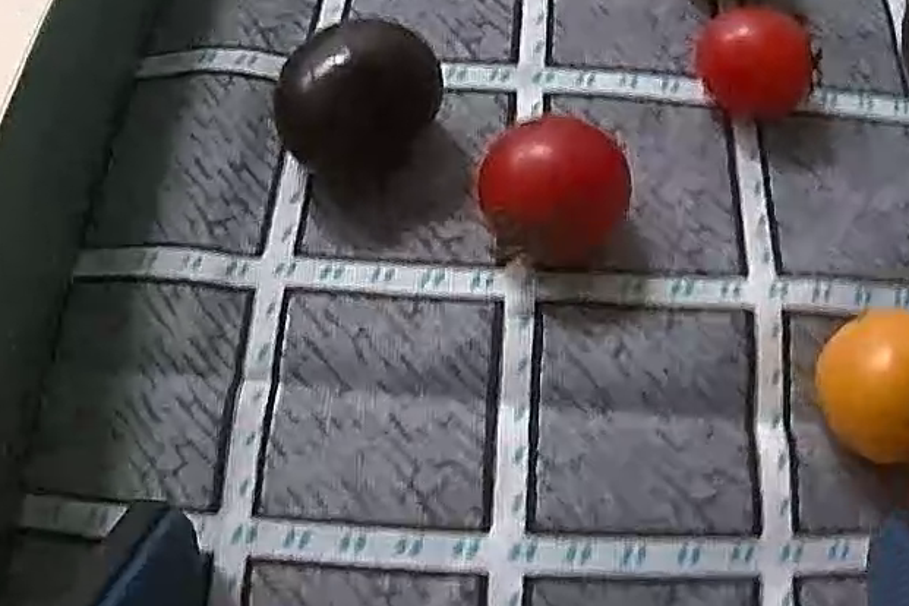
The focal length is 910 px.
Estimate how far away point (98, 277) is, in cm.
13.8
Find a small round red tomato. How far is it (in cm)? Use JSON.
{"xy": [757, 63], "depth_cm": 15.2}
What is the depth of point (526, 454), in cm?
13.0
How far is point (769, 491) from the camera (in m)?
0.129
